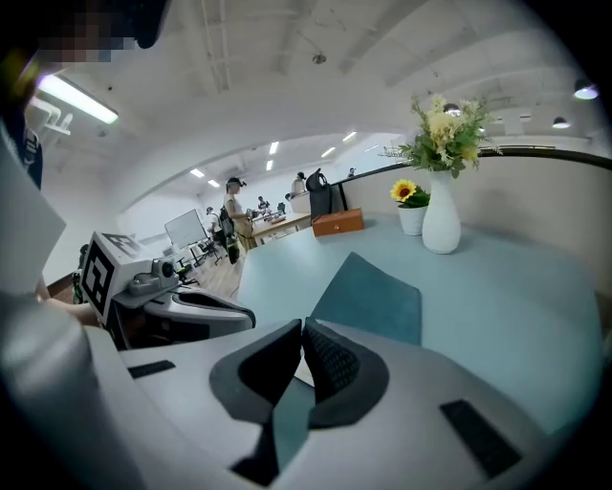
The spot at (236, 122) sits 1846 millimetres from the camera.
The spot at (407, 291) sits 215 millimetres from the camera.
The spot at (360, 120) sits 2458 millimetres from the camera.
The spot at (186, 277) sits 2767 millimetres from the camera.
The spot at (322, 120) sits 2257 millimetres from the camera.
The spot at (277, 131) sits 2117 millimetres from the camera.
